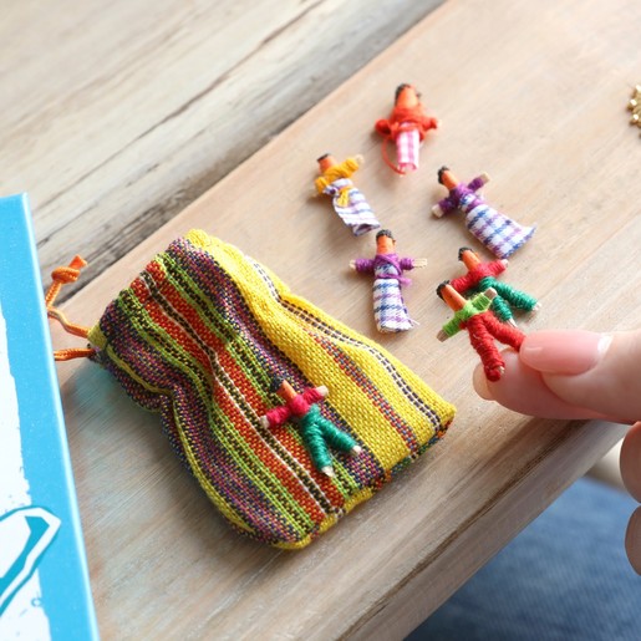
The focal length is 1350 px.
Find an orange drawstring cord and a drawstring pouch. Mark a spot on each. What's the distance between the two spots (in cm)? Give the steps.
Orange drawstring cord: at (60, 316), depth ≈ 24.3 cm
Drawstring pouch: at (227, 387), depth ≈ 22.5 cm
Difference across the image ≈ 3.4 cm
Depth difference = 24.3 − 22.5 = 1.8 cm
Distance = √(difference across the image² + depth difference²) = √(3.4² + 1.8²) = 3.8 cm
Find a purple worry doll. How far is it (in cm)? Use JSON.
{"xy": [481, 215], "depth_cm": 24.5}
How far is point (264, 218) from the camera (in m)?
0.254
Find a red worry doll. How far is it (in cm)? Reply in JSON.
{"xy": [479, 327], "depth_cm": 21.8}
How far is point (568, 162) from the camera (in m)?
0.252
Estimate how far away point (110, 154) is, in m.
0.274
